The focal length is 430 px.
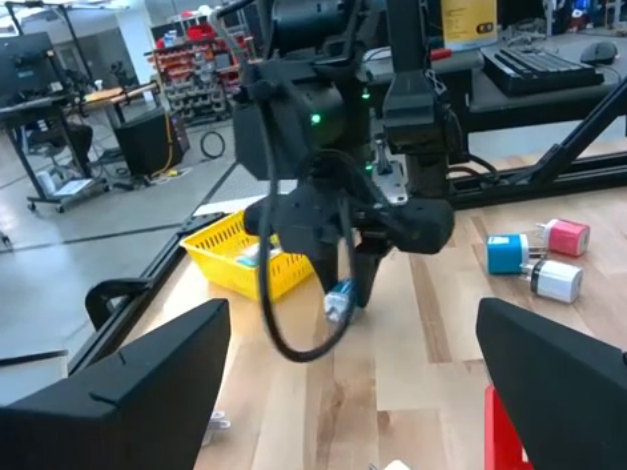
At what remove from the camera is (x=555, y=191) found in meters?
0.546

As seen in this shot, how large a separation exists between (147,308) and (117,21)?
5211 millimetres

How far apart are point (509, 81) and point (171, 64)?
4.981 metres

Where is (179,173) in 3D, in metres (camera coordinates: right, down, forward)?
(-1.360, -0.617, 4.361)

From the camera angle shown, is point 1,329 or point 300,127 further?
point 1,329

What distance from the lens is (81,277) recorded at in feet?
9.013

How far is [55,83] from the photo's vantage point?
380.7 cm

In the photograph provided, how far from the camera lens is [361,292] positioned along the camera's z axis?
1.316 ft

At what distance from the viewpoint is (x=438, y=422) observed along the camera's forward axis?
29.4 cm

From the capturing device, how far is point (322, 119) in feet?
0.927

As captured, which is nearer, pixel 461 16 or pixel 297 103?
pixel 297 103

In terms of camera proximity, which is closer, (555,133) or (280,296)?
(280,296)

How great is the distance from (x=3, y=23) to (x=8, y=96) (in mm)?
1266

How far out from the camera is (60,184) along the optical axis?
4.070 m

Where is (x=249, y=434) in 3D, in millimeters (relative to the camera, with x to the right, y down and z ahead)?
(-48, 148, 318)

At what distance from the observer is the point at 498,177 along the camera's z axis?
1.876ft

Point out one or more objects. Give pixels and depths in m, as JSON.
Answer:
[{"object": "yellow sign", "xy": [470, 16], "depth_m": 0.849}]

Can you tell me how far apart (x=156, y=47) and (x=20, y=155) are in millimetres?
1985
